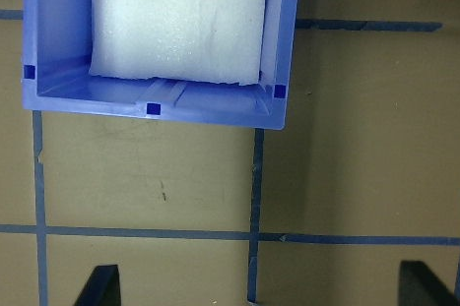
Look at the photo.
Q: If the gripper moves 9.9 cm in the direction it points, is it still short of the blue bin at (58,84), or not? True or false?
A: true
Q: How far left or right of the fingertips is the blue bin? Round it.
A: 15 cm to the left
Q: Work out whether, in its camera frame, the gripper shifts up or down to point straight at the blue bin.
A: up
